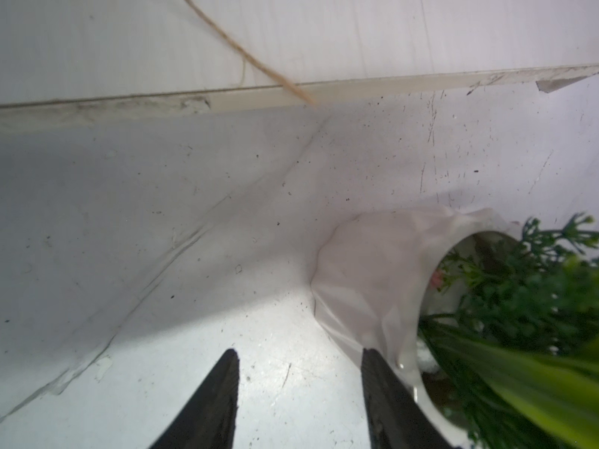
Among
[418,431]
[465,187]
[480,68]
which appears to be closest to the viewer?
[418,431]

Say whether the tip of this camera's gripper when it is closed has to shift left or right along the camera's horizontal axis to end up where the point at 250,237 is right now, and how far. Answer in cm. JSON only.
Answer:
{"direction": "left", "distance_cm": 3.1}

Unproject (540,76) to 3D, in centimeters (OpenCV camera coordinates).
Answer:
(14.3, -8.2, 14.4)

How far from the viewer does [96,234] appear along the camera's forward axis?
125 millimetres

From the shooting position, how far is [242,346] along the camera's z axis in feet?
0.478

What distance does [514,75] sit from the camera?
0.131m

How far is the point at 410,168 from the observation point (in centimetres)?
18.4

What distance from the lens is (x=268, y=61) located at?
86 mm

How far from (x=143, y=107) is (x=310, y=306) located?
0.127 m

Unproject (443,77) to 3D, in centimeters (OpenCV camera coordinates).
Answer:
(6.6, -6.3, 11.3)

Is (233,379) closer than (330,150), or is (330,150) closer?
(233,379)

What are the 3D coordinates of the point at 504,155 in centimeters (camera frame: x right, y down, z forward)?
(17.8, -5.7, 21.4)

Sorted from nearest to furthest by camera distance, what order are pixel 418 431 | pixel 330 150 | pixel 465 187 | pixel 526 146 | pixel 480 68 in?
1. pixel 418 431
2. pixel 480 68
3. pixel 330 150
4. pixel 465 187
5. pixel 526 146

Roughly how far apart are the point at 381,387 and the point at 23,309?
156 millimetres

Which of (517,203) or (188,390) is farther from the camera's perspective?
(517,203)

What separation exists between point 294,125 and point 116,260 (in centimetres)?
11.9

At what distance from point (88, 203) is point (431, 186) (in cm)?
21.3

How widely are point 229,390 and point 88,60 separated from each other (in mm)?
101

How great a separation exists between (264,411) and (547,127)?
1.082 feet

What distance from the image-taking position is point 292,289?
155 millimetres

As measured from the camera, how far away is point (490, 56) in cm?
12.0

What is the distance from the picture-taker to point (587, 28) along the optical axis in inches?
5.71

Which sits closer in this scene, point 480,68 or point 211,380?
point 211,380

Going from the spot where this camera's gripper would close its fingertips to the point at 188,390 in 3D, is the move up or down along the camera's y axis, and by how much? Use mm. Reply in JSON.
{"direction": "down", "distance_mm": 34}

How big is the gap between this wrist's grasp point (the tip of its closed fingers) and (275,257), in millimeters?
66

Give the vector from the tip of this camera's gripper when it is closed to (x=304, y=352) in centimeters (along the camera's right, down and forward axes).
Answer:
(0.1, 2.5, 6.1)

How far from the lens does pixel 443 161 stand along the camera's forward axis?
19.3 cm
